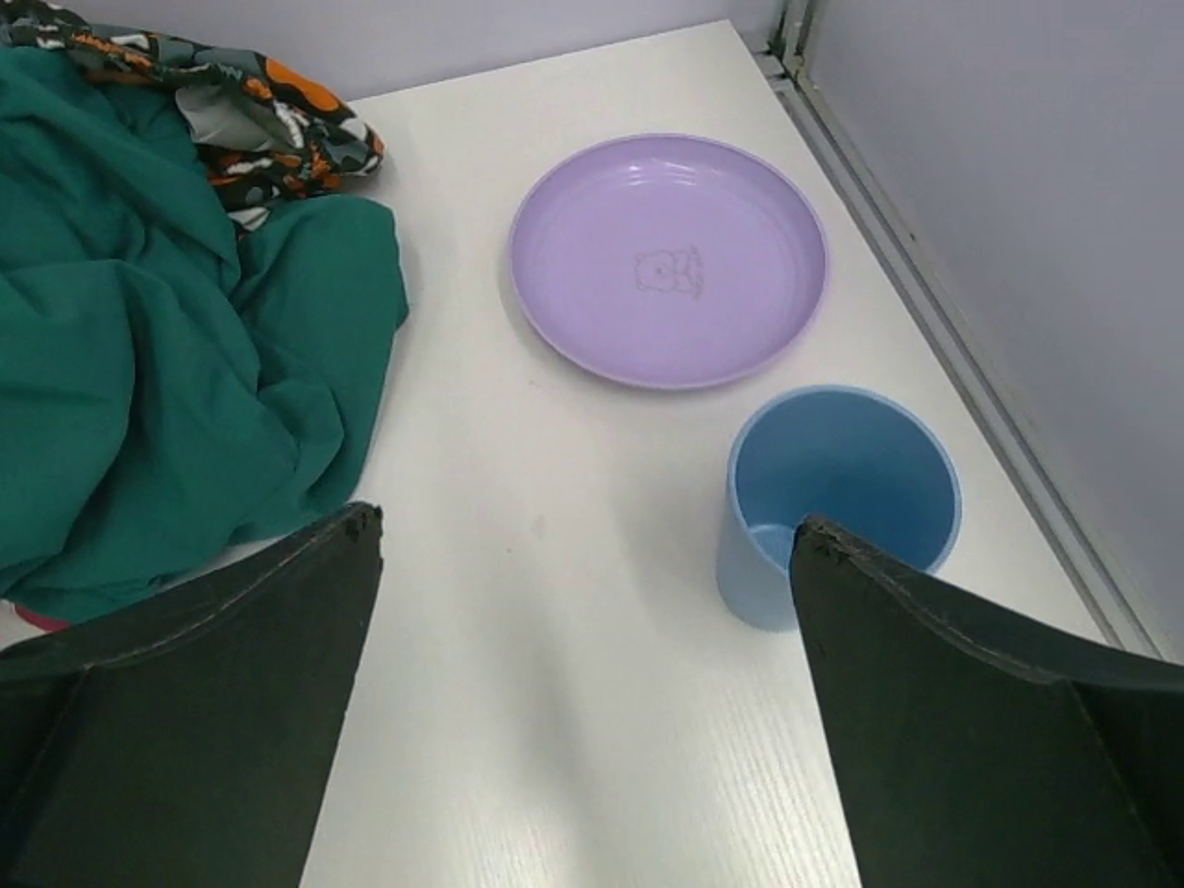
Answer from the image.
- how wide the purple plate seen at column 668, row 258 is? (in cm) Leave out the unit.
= 20.0
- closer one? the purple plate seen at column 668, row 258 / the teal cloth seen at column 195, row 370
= teal cloth
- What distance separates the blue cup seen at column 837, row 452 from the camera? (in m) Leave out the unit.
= 0.328
